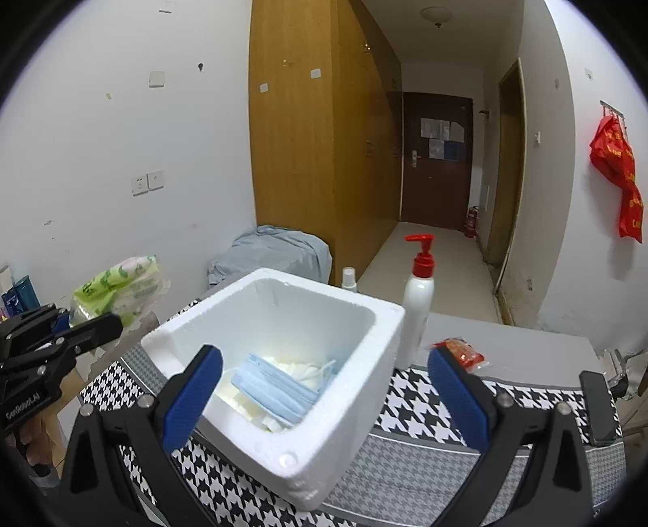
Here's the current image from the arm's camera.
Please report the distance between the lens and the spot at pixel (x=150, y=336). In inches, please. 7.0 in
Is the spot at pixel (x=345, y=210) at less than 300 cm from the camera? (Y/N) Y
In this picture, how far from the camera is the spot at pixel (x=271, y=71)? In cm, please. 110.8 cm
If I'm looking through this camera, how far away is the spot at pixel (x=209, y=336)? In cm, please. 22.5 cm
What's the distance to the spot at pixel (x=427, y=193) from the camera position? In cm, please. 331.9 cm
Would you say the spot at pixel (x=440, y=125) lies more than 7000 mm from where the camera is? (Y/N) N
